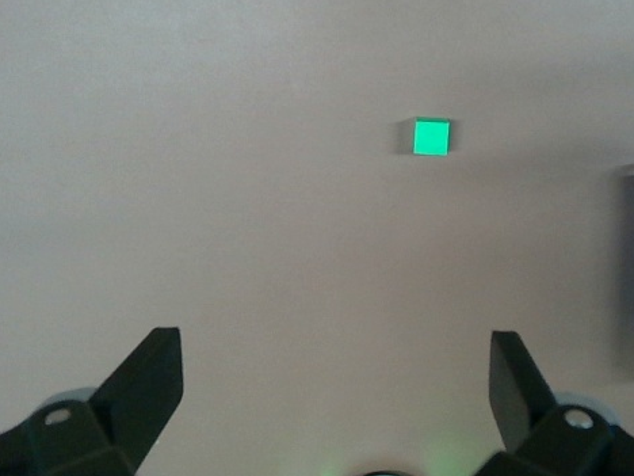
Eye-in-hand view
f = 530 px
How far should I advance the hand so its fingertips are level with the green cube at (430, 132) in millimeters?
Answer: Approx. 395 mm.
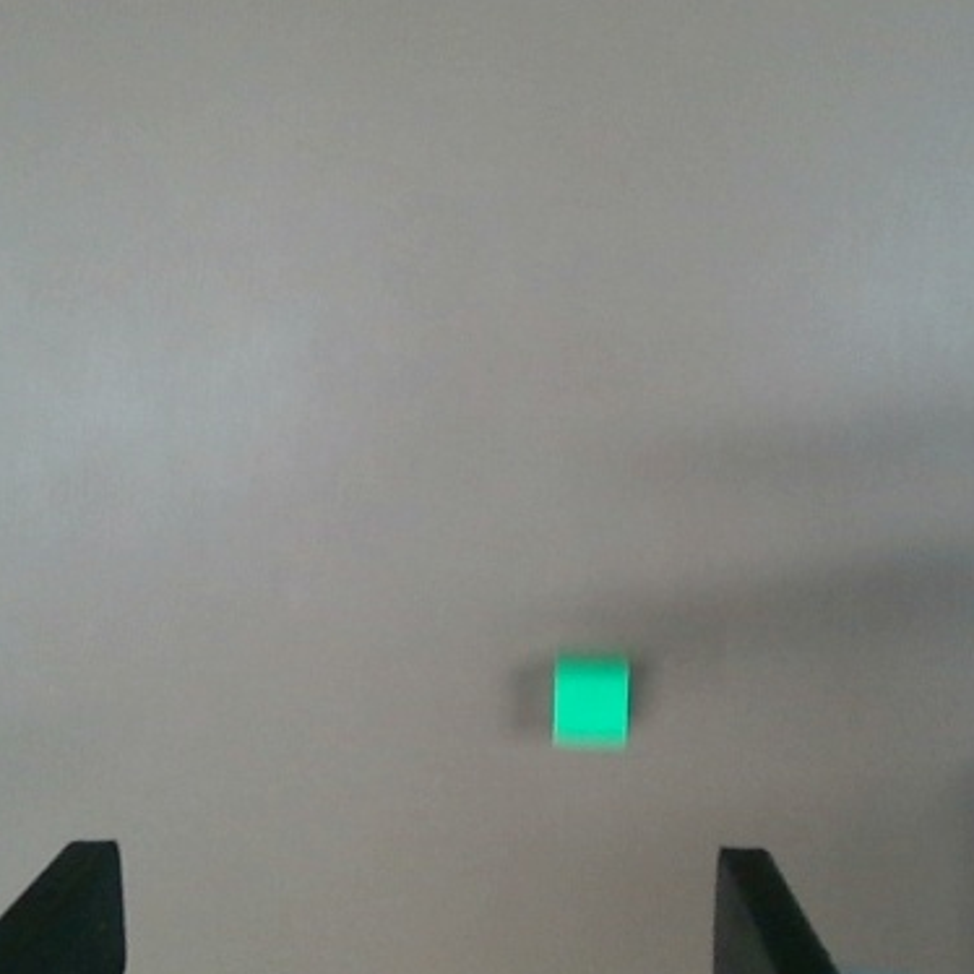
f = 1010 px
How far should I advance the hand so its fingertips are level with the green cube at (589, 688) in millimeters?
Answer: Approx. 320 mm.
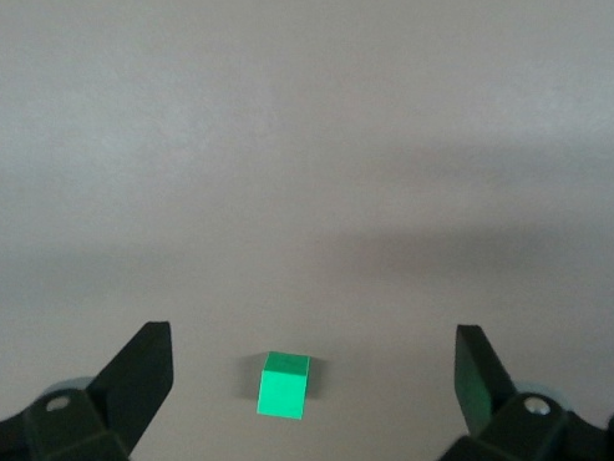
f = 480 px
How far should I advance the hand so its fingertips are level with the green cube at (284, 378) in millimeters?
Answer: Approx. 191 mm.
